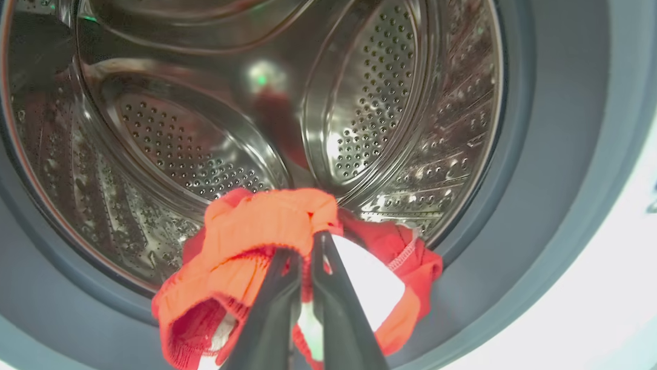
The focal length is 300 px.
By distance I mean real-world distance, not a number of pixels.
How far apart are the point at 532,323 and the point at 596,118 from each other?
0.486 ft

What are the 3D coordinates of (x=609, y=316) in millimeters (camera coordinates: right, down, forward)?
(189, 88, 194)

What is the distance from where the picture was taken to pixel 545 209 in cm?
15.6

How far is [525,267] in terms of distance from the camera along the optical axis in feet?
0.546

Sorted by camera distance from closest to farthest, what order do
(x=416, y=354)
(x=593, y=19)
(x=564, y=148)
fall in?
(x=593, y=19)
(x=564, y=148)
(x=416, y=354)

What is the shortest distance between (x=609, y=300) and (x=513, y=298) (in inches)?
3.06

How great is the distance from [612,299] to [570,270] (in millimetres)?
51

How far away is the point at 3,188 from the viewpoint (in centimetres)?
14.8

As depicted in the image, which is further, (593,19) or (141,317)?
(141,317)

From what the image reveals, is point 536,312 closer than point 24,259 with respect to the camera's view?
No

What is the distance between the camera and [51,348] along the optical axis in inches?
5.42

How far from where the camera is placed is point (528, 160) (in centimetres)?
16.2

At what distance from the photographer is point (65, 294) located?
0.546 ft

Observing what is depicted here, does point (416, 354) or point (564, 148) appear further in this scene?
point (416, 354)

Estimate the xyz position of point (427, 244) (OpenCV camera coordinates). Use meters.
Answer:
(0.078, 0.047, 0.234)

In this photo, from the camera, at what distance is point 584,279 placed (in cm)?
18.6

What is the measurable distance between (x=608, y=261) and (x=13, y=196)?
0.362 metres

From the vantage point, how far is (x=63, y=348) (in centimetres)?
14.3

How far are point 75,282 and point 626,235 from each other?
0.345 m

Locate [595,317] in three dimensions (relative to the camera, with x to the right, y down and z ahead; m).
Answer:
(0.183, 0.090, 0.198)

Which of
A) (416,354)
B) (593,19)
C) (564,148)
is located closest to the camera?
(593,19)

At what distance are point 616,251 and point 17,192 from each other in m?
0.365

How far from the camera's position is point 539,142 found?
6.06 inches
